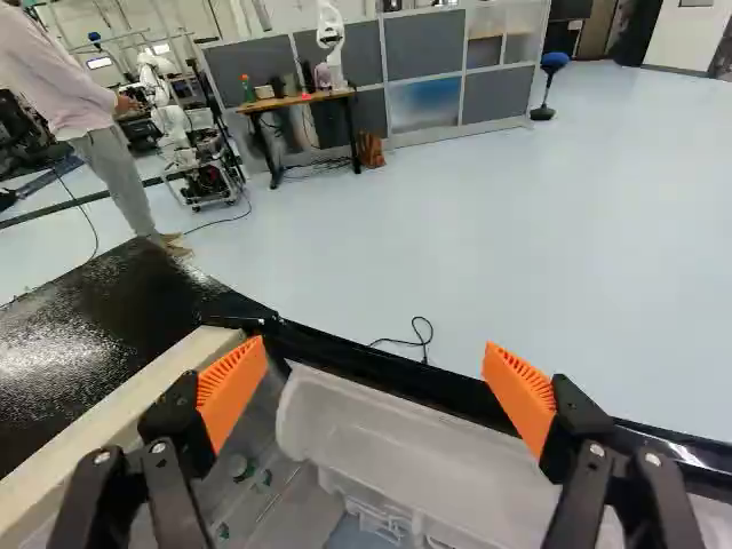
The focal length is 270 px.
Query: Does point <80, 414> appear closer to the camera than point <564, 180> in this picture? (Y/N)
Result: Y
Query: please estimate depth for point <494, 276>
(Unit: m) A rough figure will do.
Result: 1.5 m
Query: Which of point <334, 345> and point <383, 244> is the camera farther from?
Result: point <383, 244>
Query: Camera distance of point <241, 206>, in m? A rough figure will do.
Result: 2.6 m
Query: Is point <192, 524> nearer than 0.2 m to the camera or not? (Y/N)
Result: Y
